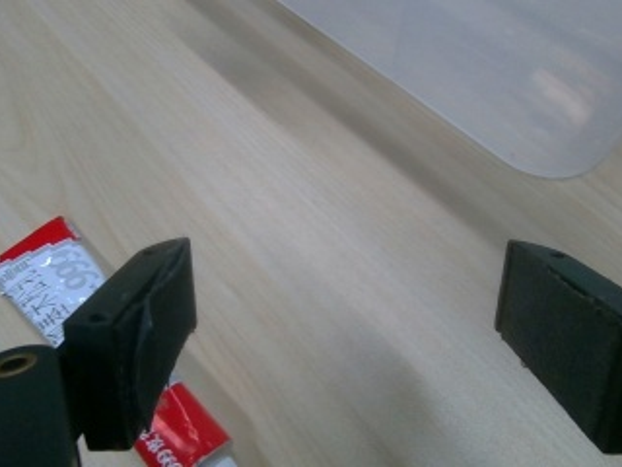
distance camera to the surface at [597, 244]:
16.5 centimeters
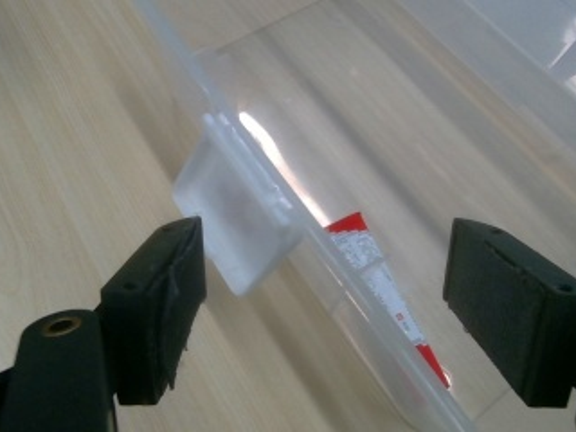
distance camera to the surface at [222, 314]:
23.4 centimeters
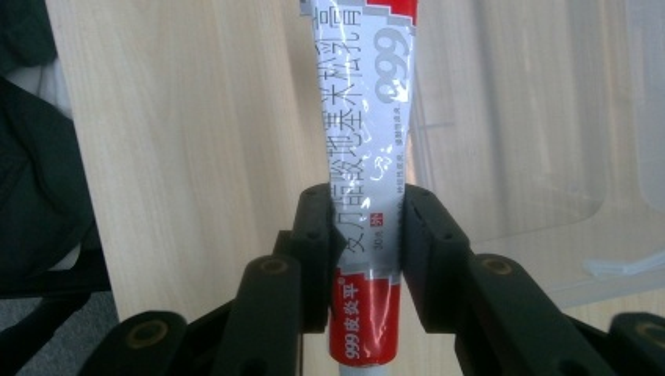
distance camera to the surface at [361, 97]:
8.4 centimeters
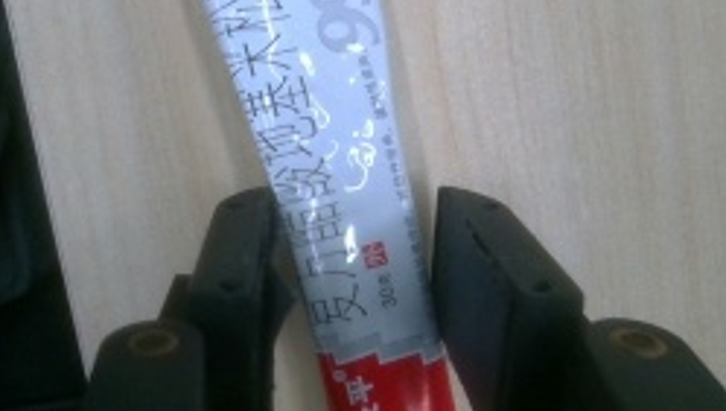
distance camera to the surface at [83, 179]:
10.9 centimeters
